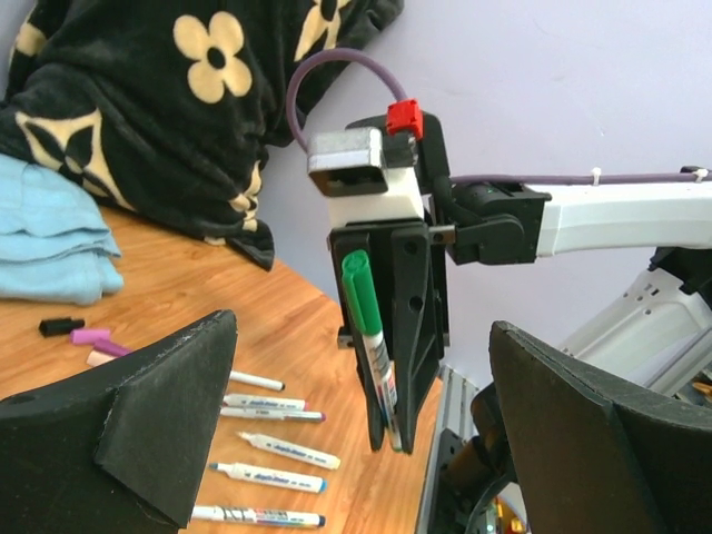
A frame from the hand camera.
Is the gripper pointing at the green marker at <357, 277> tightly enough, meaning within 40 mm? (Y/N) Answer: Y.
how far left-right is the pen at <228, 514> relative to the hand
Report lengths in mm. Answer: 102 mm to the left.
What is the forward (approach-axis) distance from the jaw tips to the green marker at <357, 277>? Report lengths in mm. Answer: 34 mm ahead.
I want to know how far the pen at <228, 514> is from the camera. Report lengths in mm. Answer: Looks like 329 mm.
